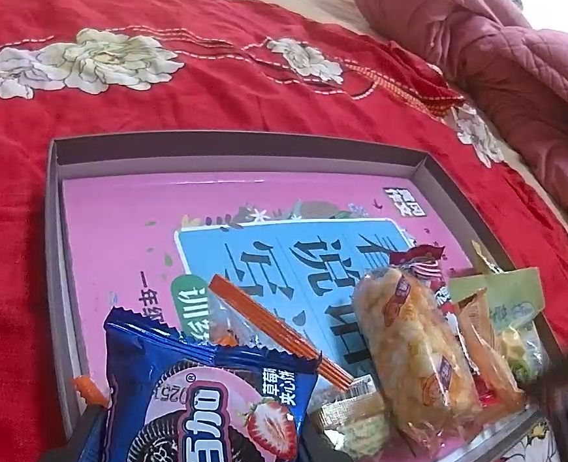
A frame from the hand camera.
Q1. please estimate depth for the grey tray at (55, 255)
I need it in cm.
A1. 15.0 centimeters

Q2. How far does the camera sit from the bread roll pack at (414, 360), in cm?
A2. 16.4 centimeters

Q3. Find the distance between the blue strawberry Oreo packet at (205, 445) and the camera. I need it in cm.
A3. 8.6 centimeters

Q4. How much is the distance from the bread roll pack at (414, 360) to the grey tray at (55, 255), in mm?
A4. 161 millimeters

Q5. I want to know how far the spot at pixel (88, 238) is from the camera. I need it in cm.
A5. 18.8 centimeters

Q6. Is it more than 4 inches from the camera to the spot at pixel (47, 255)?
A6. Yep

